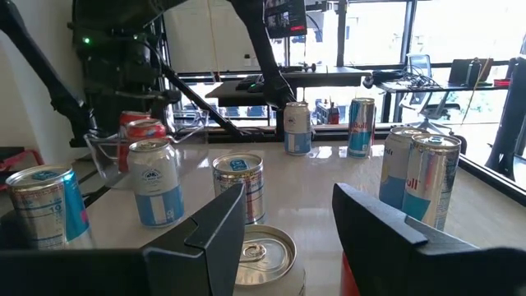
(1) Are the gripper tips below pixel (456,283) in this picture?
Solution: no
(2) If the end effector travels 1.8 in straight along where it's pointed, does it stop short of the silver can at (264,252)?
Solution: no
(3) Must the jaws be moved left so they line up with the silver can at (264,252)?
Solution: yes
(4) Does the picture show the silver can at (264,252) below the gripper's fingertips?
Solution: yes
